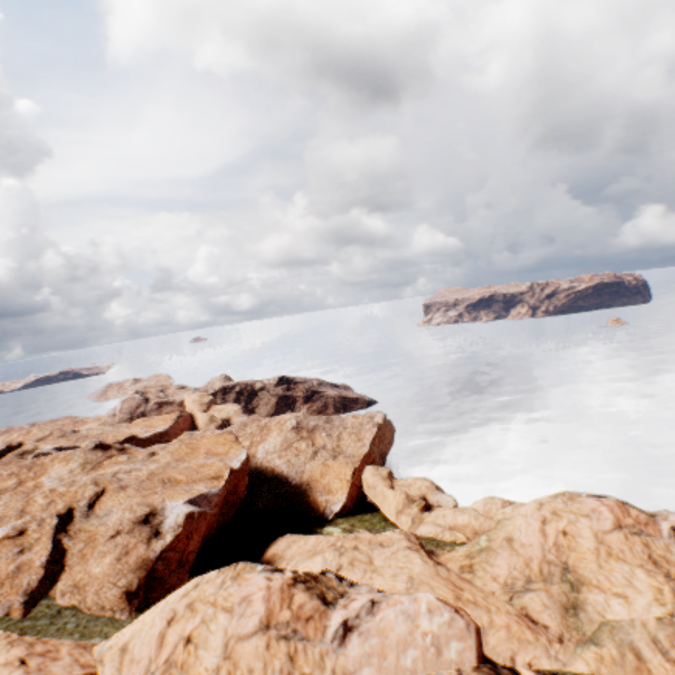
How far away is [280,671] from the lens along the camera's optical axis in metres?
21.2

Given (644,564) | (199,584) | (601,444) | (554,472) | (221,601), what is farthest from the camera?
(601,444)

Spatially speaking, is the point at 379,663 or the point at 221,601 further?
the point at 221,601

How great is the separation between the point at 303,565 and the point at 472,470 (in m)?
37.4

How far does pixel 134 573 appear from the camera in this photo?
34428mm

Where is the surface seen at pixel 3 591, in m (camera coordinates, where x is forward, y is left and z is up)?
(33.64, 23.19, -17.90)

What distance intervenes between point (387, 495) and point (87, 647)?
113 feet

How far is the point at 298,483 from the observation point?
61886mm

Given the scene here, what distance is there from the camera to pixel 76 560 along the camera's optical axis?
3787cm

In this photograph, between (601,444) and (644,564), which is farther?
(601,444)

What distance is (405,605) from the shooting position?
23706 mm

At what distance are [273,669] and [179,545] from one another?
1827 centimetres

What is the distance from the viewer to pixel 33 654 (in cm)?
2341

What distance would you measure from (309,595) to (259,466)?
46.0 meters

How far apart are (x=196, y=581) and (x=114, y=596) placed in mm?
10961

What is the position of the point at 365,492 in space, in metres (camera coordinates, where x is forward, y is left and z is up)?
(58.21, -3.31, -18.87)

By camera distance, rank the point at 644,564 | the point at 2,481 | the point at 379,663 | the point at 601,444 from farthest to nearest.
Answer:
1. the point at 601,444
2. the point at 2,481
3. the point at 644,564
4. the point at 379,663

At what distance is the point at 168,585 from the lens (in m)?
35.6

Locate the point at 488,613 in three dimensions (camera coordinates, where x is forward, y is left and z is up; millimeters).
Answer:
(28250, -8806, -16358)

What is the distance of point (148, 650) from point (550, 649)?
2081 cm

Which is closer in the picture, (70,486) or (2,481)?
(70,486)

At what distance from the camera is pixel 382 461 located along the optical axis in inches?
2810

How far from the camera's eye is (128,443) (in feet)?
246
